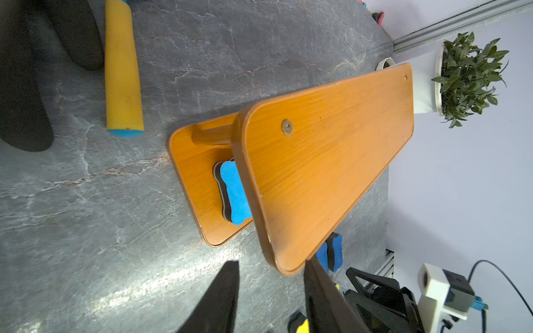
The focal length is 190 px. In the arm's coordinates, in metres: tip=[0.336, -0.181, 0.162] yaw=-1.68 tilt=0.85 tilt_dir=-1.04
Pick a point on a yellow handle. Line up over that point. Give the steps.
Yellow handle: pixel (123, 85)
Spot straight below the gripper: (179, 214)
Offset right in the image ≈ -0.050 m
Offset up in the image ≈ 0.110 m
Image right, in the arm's axes = (cos(yaw), sin(yaw)) = (cos(-1.68), sin(-1.68)) = (-0.109, -0.994)
Image up, in the arm's axes = (-sin(yaw), cos(yaw)) = (0.994, -0.109)
Move = offset right * image right + offset up * image up = -0.050 * (-0.109, -0.994) + 0.110 * (0.994, -0.109) = (0.115, 0.038) m
New position = tip + move = (0.336, -0.181) + (0.115, 0.038) = (0.451, -0.143) m
Distance to move = sqrt(0.115^2 + 0.038^2) = 0.121 m
Lined up before moving (within 0.02 m)? 0.121 >= 0.02, so no
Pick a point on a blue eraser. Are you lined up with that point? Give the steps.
Blue eraser: pixel (241, 213)
Spot straight below the gripper: (179, 214)
Offset right in the image ≈ 0.059 m
Offset up in the image ≈ -0.003 m
Image right, in the arm's axes = (cos(yaw), sin(yaw)) = (cos(-1.68), sin(-1.68)) = (-0.109, -0.994)
Image up, in the arm's axes = (-sin(yaw), cos(yaw)) = (0.994, -0.109)
Move = offset right * image right + offset up * image up = 0.059 * (-0.109, -0.994) + (-0.003) * (0.994, -0.109) = (-0.009, -0.058) m
New position = tip + move = (0.336, -0.181) + (-0.009, -0.058) = (0.327, -0.239) m
Distance to move = sqrt((-0.009)^2 + (-0.058)^2) = 0.059 m
Lined up (within 0.02 m)? 0.059 >= 0.02, so no
